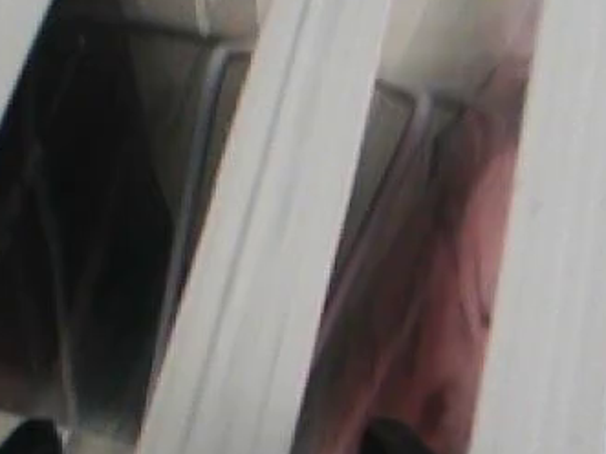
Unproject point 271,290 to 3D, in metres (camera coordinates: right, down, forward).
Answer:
(-0.004, 0.008, 0.116)

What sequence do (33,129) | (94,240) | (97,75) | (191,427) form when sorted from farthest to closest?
(94,240)
(97,75)
(33,129)
(191,427)

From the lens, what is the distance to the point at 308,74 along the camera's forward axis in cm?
12.5

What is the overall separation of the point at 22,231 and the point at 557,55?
8.4cm

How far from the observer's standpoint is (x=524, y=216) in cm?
12.4

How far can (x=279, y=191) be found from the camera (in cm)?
12.0

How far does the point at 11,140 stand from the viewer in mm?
127

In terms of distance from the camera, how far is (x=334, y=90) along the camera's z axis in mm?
125

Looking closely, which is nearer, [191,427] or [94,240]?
[191,427]

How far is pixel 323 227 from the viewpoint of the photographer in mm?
119

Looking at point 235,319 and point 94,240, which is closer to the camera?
point 235,319

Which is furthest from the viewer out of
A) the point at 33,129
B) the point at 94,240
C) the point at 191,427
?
the point at 94,240

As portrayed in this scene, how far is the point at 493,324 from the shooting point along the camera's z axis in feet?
0.389

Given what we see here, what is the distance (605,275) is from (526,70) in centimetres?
3.3

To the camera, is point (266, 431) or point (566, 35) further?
point (566, 35)

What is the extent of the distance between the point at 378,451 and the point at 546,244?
0.118ft

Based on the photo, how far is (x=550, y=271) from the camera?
122mm

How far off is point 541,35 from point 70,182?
3.15 inches

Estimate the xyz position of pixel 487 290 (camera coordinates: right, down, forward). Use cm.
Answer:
(2.4, 0.8, 12.3)

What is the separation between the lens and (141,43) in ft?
0.574

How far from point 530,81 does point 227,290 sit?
5.3 centimetres

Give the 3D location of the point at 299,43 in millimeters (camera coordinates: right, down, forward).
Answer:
(-1, -26, 127)

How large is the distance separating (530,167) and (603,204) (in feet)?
0.035
